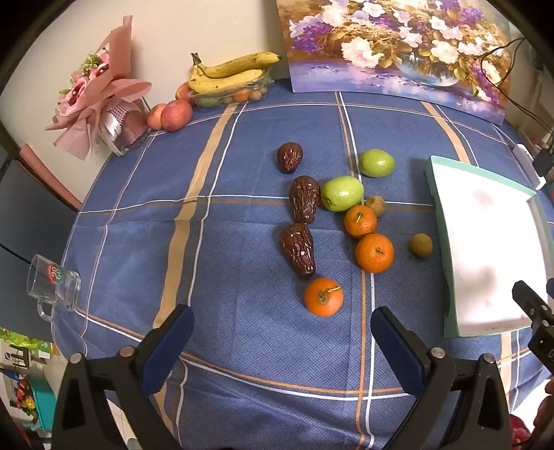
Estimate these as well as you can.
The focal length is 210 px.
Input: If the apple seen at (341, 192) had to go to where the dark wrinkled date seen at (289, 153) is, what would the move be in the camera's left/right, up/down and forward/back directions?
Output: 2.1 inches to the left, 2.5 inches up, 1.8 inches forward
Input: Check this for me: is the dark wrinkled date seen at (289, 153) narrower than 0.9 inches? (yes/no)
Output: no
